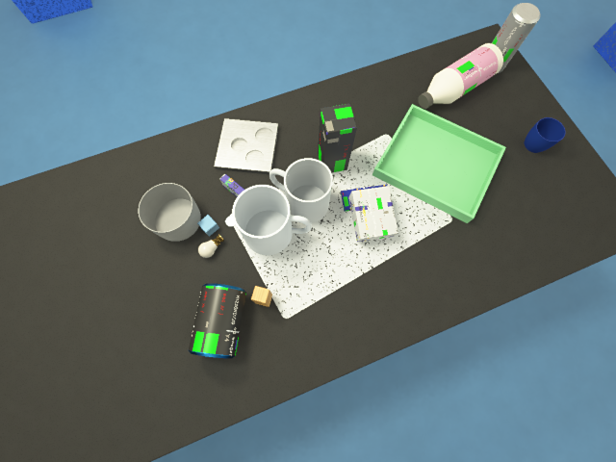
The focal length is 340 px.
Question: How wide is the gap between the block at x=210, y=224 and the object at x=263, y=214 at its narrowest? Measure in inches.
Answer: 2

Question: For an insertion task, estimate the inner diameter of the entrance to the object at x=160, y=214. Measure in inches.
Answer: 4

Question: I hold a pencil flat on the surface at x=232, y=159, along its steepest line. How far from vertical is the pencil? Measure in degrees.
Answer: 90

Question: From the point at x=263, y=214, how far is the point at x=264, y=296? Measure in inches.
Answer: 7

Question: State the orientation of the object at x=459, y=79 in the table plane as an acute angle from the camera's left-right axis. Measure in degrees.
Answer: 36

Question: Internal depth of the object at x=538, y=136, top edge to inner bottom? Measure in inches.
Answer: 2

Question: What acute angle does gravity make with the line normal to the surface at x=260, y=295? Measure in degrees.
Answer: 1

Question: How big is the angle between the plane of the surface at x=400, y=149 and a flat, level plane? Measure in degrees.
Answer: 0

